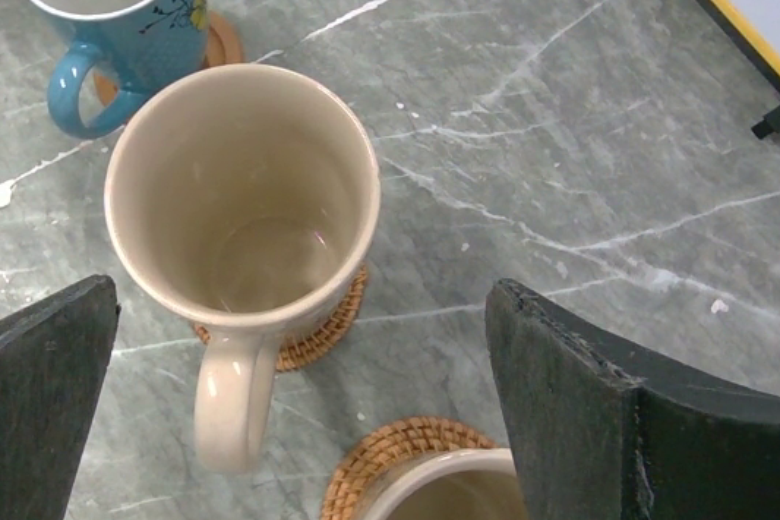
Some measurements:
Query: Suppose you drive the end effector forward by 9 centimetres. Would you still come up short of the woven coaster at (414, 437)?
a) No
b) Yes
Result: a)
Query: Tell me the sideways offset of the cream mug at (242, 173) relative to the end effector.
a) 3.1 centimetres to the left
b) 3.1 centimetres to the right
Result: a)
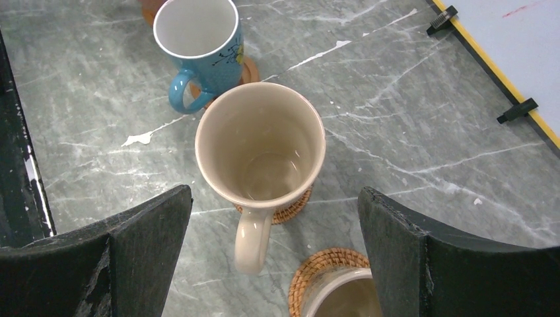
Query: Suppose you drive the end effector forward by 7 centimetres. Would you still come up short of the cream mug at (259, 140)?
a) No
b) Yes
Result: b)
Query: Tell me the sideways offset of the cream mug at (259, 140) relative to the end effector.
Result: 2.0 centimetres to the left
